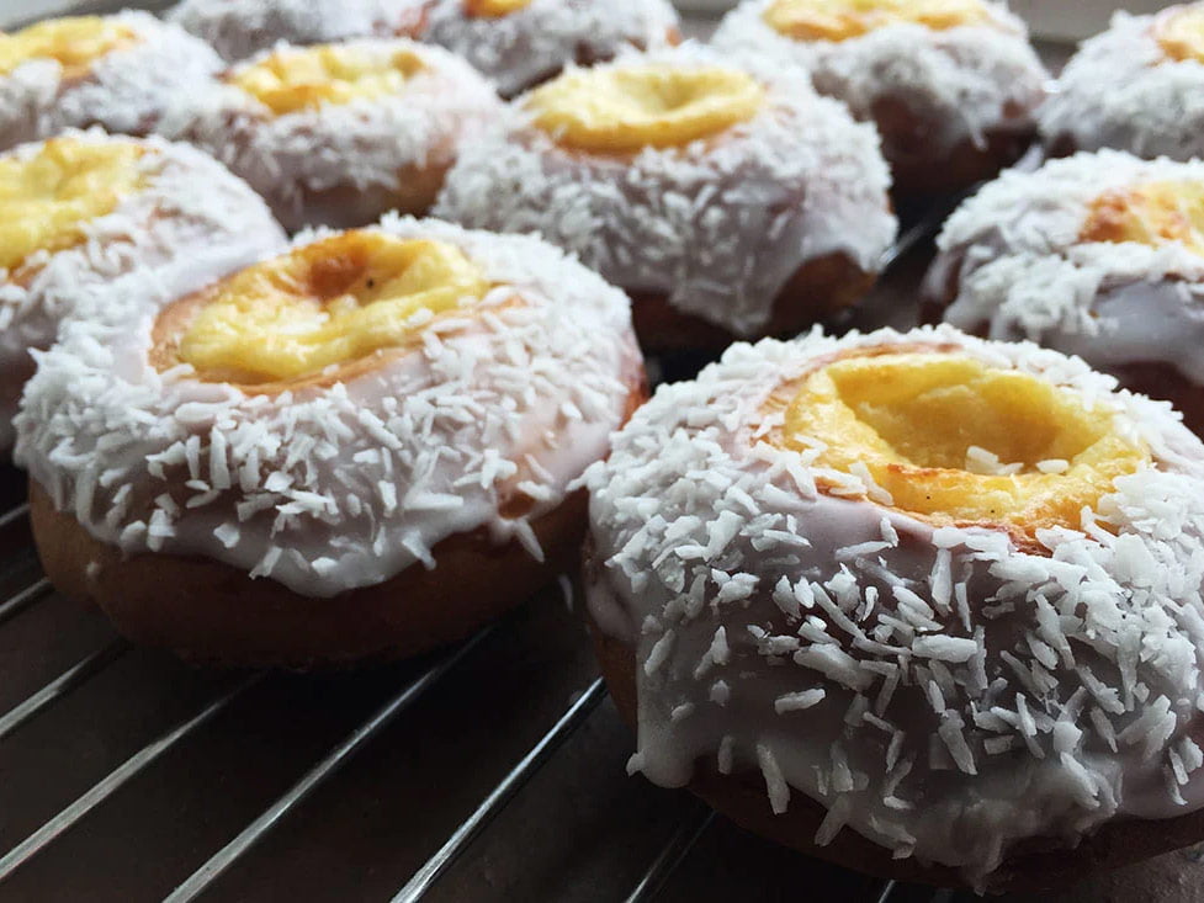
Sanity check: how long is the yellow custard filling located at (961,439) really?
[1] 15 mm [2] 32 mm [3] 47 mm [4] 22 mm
3
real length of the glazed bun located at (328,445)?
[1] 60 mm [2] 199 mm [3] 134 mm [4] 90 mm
4
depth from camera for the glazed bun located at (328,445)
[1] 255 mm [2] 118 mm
1
